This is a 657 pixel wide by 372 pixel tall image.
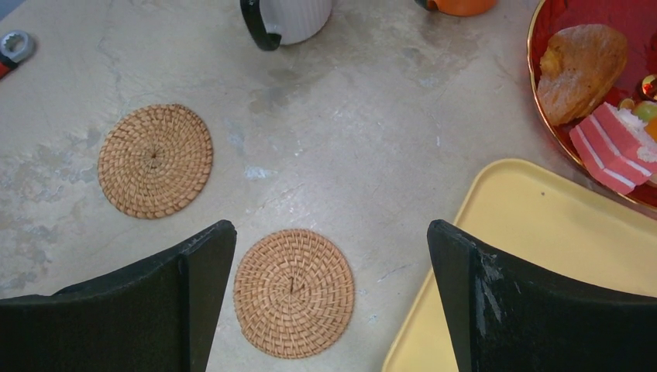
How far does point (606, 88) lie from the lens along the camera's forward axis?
26.6cm

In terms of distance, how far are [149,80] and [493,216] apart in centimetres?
33.7

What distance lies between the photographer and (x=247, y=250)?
283mm

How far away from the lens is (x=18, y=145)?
1.048 ft

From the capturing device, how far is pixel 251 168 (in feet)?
0.973

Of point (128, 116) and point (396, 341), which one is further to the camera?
point (128, 116)

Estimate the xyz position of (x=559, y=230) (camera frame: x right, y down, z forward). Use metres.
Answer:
(0.177, 0.031, 0.263)

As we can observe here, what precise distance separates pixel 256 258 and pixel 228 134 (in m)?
0.115

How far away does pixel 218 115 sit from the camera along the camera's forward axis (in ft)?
1.016

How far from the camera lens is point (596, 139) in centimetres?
23.9

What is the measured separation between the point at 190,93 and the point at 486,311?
31.5 cm

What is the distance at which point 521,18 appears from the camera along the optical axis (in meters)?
0.307

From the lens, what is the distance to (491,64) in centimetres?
30.0

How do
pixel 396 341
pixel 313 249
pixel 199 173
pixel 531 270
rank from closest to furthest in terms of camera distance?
pixel 531 270 → pixel 396 341 → pixel 313 249 → pixel 199 173

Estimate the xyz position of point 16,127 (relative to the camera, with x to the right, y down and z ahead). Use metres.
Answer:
(-0.310, -0.062, 0.324)

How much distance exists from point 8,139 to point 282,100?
27.0 cm

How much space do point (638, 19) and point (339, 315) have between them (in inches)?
14.27

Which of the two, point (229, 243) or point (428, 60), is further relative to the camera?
point (428, 60)

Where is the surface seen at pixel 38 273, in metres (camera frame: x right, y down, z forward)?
(-0.260, 0.072, 0.292)

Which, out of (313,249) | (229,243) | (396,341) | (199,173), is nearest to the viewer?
(229,243)

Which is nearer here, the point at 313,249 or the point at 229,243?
the point at 229,243

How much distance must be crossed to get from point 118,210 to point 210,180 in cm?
8.8

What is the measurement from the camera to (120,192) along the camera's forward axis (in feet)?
0.975
